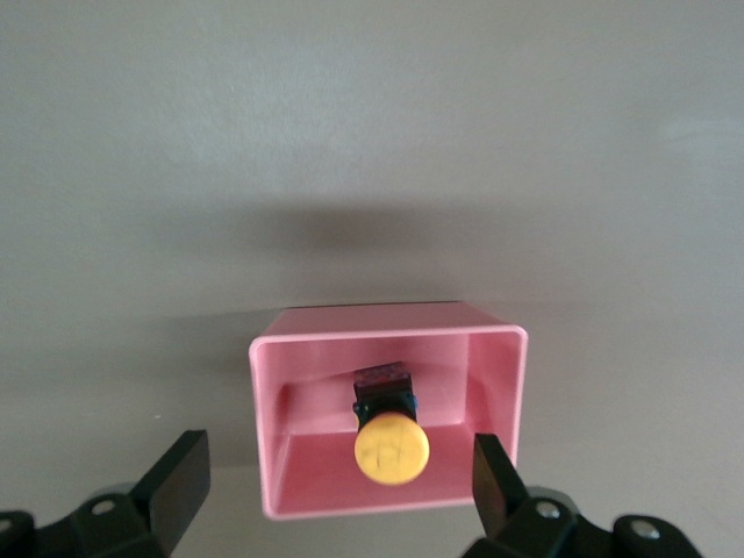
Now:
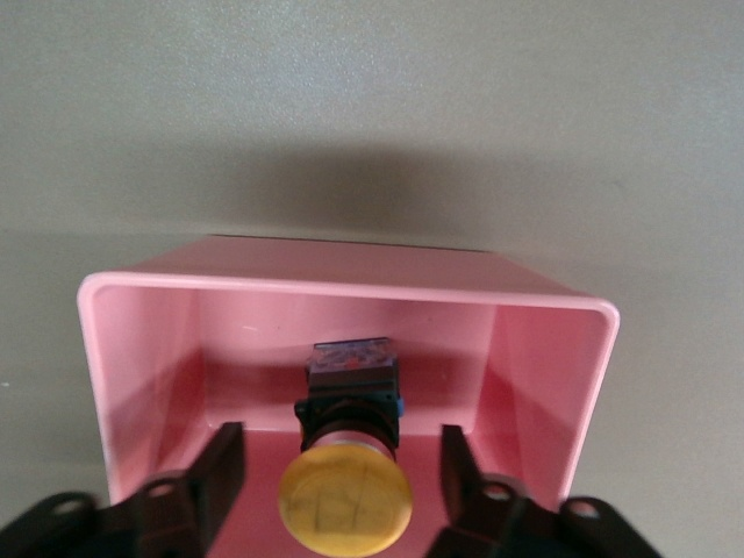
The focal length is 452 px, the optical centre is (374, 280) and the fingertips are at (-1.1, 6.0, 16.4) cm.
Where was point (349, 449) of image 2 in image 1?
[392, 418]
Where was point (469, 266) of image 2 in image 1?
[446, 313]
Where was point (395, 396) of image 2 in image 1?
[412, 395]
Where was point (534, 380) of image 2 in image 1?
[493, 378]
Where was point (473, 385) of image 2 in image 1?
[460, 389]
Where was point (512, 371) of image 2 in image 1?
[481, 375]
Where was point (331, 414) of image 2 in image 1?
[376, 408]
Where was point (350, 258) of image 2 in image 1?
[378, 315]
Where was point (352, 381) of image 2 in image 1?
[385, 388]
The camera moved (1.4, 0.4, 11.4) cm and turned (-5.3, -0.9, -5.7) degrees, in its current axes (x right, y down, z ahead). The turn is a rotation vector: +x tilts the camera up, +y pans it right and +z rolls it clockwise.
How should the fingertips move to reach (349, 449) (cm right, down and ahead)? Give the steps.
In image 1: (392, 418)
Lens distortion: small
Corrected for the turn = (392, 418) rotated by (5.3, 0.9, 5.7) degrees = (387, 375)
Disparity in y = 375 - 449 = -74 px
Pixels from centre = 375 - 280 = 95 px
Depth = (focal length · move down - pixels from centre · move ahead) / disparity = (452 · 0.4 - 95 · 11.4) / (-74) = (180.8 - 1083) / (-74) = -902.2 / (-74) = 12.2 cm
Right of the camera = (x - centre x) · depth / focal length = (349 - 374) · 12.2 / 452 = -0.7 cm
Down from the camera = (y - centre y) · depth / focal length = (449 - 280) · 12.2 / 452 = 4.6 cm
Offset = (right, down, depth) - fingertips = (-0.7, 4.6, 12.2) - (-1.1, 6.0, 16.4) = (0.4, -1.4, -4.2) cm
Between the fingers? no
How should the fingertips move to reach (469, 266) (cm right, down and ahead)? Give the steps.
In image 1: (446, 313)
Lens distortion: small, but there's too little parallax to triangulate reliably
Depth ≈ 15.5 cm
Right of the camera = (x - centre x) · depth / focal length = (469 - 374) · 15.5 / 452 = 3.3 cm
Down from the camera = (y - centre y) · depth / focal length = (266 - 280) · 15.5 / 452 = -0.5 cm
Offset = (right, down, depth) - fingertips = (3.3, -0.5, 15.5) - (-1.1, 6.0, 16.4) = (4.4, -6.5, -0.9) cm
Between the fingers? no
